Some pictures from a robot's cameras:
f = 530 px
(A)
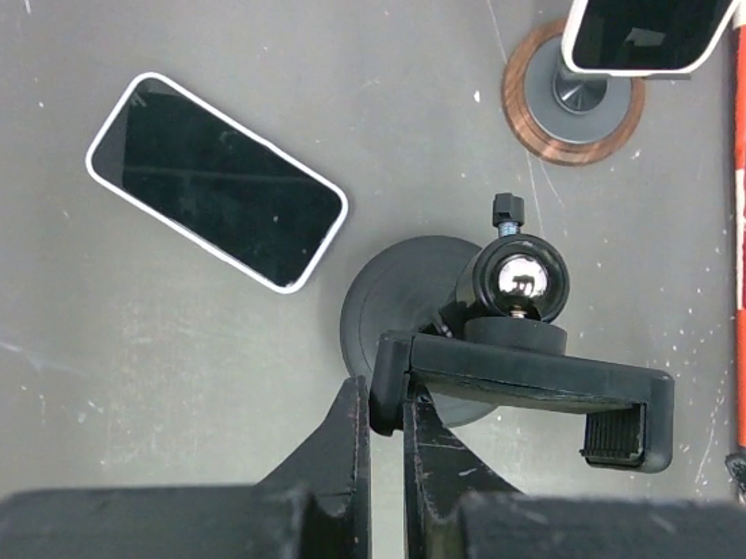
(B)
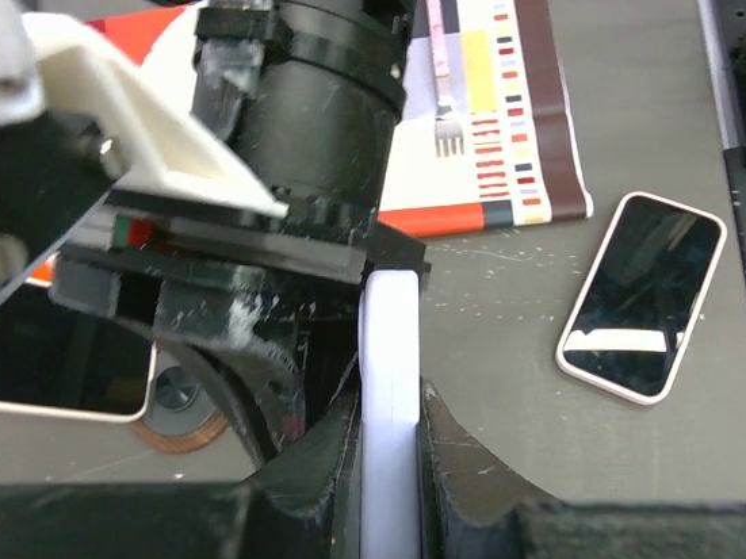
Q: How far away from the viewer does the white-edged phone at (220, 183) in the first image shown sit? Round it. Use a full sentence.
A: By my estimate, the white-edged phone at (220, 183) in the first image shown is 32 cm from the camera.
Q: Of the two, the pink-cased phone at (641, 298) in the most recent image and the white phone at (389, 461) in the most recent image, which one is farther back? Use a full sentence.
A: From the camera's viewpoint, the farther of the pink-cased phone at (641, 298) in the most recent image and the white phone at (389, 461) in the most recent image is the pink-cased phone.
